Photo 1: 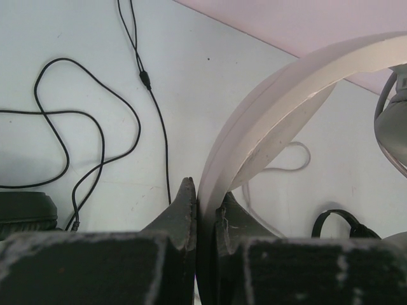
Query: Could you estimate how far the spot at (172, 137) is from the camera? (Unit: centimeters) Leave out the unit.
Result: 50.1
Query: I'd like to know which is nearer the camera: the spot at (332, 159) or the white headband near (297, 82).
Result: white headband near (297, 82)
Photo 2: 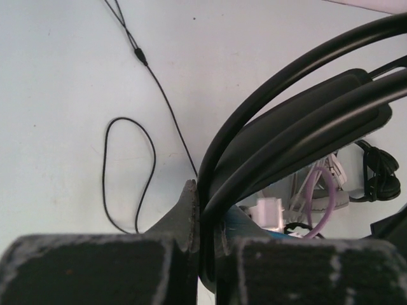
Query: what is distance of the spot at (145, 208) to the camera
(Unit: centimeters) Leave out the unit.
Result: 49.7
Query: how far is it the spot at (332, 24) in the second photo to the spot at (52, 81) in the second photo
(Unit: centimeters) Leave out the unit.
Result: 67.3
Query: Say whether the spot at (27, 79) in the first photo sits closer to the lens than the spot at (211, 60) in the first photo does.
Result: yes
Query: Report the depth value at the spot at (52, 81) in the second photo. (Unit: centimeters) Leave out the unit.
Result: 47.5
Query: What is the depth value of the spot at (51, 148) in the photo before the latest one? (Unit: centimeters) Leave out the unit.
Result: 41.8
